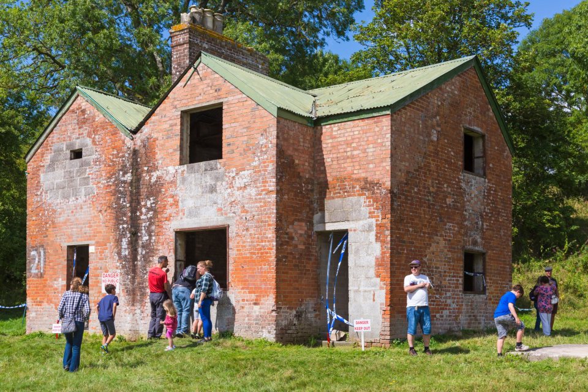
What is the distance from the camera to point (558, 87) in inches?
1560

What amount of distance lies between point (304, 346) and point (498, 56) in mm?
16200

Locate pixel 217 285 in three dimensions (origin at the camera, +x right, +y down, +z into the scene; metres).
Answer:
(-1.48, 1.73, 14.43)

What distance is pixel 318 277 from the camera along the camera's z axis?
1539 centimetres

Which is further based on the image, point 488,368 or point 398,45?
point 398,45

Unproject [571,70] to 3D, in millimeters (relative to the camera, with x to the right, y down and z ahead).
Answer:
(10157, -4580, 27109)

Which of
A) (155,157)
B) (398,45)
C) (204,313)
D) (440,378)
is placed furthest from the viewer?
(398,45)

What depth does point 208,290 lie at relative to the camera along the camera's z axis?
14211 mm

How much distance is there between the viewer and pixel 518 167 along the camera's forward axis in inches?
1062

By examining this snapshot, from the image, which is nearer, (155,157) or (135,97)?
(155,157)

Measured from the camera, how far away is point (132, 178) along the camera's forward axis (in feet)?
55.7

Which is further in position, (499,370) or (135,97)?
(135,97)

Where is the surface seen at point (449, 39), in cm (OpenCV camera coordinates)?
(559, -563, 2669)

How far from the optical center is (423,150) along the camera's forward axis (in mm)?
15508

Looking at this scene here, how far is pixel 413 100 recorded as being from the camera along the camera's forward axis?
15312 millimetres

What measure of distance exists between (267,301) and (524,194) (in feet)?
50.1

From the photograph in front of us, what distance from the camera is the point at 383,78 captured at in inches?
714

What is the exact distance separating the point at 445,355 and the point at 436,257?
3.48m

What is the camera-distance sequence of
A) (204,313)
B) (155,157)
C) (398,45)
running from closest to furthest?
(204,313) < (155,157) < (398,45)

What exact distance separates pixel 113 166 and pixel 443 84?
7.78 metres

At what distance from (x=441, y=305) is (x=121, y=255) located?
7.20m

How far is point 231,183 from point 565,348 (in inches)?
279

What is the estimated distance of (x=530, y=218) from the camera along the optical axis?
27281 mm
